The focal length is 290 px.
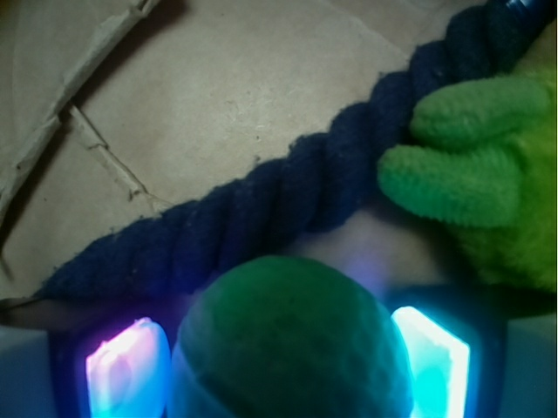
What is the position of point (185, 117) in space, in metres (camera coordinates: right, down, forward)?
(-0.019, -0.023, 0.068)

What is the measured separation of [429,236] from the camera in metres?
0.066

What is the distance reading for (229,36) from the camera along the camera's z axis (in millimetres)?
66

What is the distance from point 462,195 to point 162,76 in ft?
0.228

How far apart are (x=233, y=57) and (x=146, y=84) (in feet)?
0.073

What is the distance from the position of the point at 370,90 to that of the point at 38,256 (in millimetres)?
95

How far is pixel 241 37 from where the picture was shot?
66 millimetres

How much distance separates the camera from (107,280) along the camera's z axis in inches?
2.39

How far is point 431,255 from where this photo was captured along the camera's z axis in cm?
6.6

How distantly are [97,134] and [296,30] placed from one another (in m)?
0.055

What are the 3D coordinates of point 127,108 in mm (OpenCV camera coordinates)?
(-34, -26, 69)

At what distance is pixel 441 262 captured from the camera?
66 mm

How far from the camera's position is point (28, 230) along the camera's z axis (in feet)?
0.241

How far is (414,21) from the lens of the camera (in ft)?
0.205

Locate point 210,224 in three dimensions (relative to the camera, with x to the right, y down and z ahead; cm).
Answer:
(-1.1, 0.2, 6.0)

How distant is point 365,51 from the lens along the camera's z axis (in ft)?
0.211

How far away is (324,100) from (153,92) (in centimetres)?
4.1

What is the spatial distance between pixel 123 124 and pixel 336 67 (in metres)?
0.053
